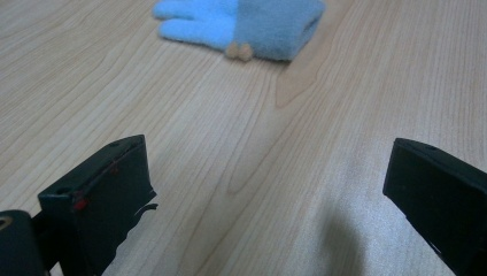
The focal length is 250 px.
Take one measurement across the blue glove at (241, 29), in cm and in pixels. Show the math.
Real span ~ 11.2 cm
Endpoints: (160, 29), (314, 29)
Apparent span = 314 - 160 = 154 px
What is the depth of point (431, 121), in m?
0.139
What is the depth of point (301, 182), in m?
0.123
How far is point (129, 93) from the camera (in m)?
0.158
